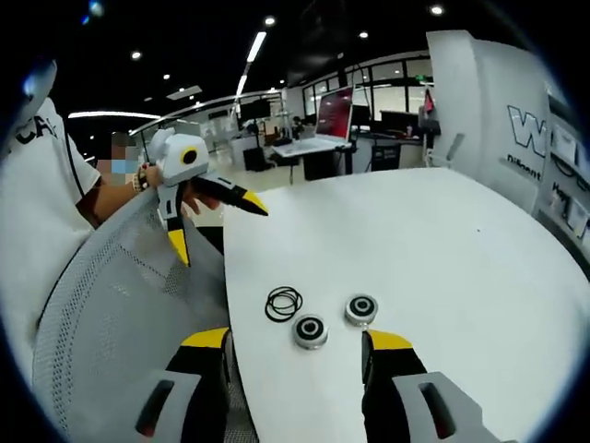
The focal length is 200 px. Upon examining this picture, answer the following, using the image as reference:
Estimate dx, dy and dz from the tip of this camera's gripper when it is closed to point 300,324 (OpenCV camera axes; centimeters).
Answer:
(0.0, 4.2, 8.4)

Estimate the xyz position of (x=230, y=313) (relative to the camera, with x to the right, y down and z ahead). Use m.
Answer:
(-0.095, 0.110, 0.248)

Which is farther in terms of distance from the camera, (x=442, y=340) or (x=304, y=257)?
(x=304, y=257)

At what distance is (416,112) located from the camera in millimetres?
2256

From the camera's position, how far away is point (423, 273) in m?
0.270

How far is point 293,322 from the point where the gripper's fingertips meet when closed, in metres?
0.117

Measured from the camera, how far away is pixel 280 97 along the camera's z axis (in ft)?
14.569

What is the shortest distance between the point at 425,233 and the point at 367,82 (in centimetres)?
416.9

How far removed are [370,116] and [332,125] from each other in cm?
210.7

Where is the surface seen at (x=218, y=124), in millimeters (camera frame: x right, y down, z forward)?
(-2182, -3051, 4424)

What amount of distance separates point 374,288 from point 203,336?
0.793 ft

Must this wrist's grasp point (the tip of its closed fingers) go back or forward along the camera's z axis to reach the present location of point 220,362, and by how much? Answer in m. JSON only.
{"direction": "back", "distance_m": 0.055}

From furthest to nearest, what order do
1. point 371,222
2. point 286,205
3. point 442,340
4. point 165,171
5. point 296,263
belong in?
point 286,205 > point 371,222 > point 296,263 > point 165,171 > point 442,340

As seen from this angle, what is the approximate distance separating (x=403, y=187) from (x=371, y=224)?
29.4cm

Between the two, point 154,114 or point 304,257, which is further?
point 154,114

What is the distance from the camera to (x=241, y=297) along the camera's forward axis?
0.271 metres

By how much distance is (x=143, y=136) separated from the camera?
3843mm

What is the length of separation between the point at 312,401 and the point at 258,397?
56mm

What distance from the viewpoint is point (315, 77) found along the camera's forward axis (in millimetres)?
3884

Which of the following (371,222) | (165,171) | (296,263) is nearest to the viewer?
(165,171)

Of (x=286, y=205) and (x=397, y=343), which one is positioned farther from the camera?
(x=286, y=205)

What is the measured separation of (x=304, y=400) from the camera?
0.146m

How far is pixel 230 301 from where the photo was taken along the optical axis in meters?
0.266

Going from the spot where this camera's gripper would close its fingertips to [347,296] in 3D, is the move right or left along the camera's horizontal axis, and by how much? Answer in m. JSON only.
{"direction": "right", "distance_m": 0.066}

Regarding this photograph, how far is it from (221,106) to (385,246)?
5.711 meters

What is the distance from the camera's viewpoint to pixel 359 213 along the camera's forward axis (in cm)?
44.8

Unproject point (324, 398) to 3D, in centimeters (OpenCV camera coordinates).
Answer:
(2.7, 16.6, 14.6)
